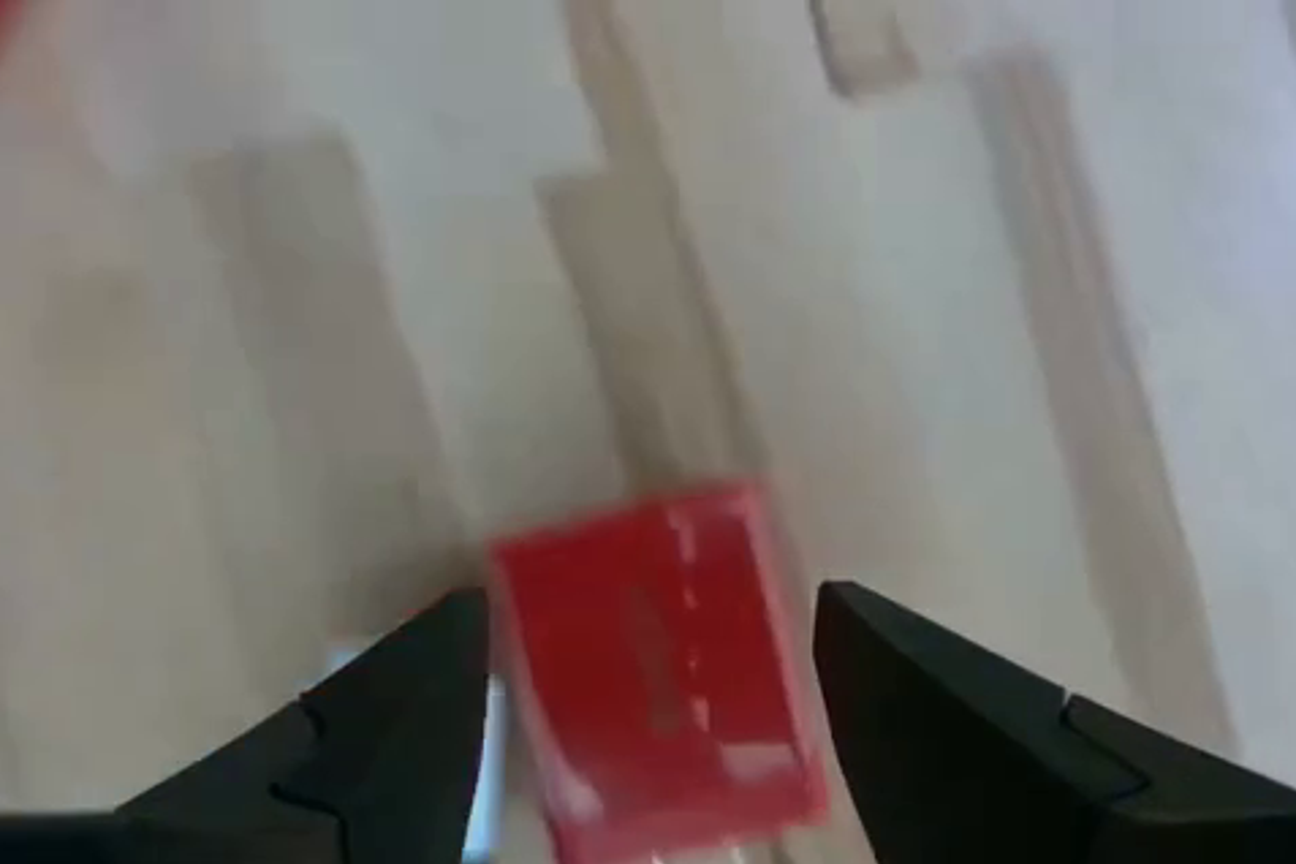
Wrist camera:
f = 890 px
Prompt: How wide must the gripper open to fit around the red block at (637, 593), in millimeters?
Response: About 42 millimeters.

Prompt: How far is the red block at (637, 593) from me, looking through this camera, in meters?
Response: Its depth is about 0.136 meters.

